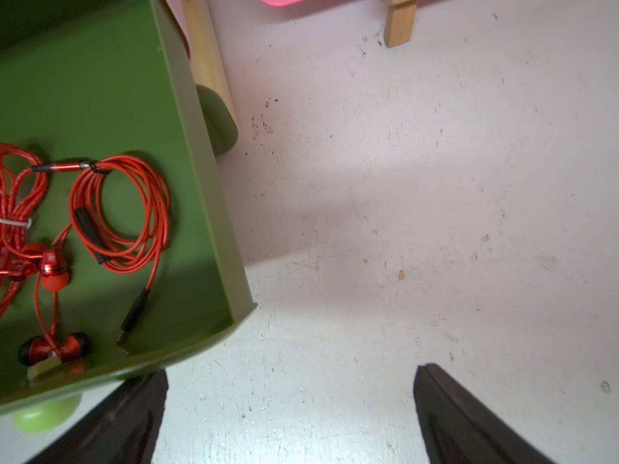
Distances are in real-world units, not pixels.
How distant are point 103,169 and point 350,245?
168 millimetres

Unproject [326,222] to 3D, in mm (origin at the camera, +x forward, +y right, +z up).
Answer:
(208, 12, 7)

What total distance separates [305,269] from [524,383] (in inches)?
6.10

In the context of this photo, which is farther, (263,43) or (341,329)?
(263,43)

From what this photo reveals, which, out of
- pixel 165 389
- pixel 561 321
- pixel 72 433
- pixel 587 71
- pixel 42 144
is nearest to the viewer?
pixel 72 433

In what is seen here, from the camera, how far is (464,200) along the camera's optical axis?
0.201m

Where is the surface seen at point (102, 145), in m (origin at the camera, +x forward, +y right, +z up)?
(0.148, -0.123, 0.048)

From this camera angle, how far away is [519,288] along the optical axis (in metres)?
0.185

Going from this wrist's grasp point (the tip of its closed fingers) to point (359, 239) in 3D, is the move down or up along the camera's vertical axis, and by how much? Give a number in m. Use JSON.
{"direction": "up", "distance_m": 0.045}

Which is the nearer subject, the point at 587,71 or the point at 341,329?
the point at 341,329

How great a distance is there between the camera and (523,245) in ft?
0.625

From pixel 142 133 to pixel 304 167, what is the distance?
0.119 meters

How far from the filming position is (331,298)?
194mm

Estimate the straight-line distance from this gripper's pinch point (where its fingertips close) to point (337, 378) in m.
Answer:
0.101

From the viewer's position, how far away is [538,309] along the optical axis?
181mm

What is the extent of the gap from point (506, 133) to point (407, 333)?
0.162 m

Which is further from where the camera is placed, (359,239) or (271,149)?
(271,149)

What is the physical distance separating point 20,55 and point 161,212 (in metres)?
0.133

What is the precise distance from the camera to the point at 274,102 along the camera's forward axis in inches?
9.33

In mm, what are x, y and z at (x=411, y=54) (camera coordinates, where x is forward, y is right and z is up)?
(233, 89, 145)

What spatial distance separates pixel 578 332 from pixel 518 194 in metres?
0.090

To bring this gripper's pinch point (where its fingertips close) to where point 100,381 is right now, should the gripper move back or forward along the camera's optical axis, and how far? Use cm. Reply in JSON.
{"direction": "back", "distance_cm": 1.8}

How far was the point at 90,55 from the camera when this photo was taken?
147mm

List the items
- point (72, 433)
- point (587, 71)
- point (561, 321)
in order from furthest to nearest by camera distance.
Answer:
point (587, 71) → point (561, 321) → point (72, 433)

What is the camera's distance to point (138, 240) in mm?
141

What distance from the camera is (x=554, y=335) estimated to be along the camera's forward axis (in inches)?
6.94

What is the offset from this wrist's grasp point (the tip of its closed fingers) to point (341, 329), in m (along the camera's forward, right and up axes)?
(0.094, 0.027, -0.015)
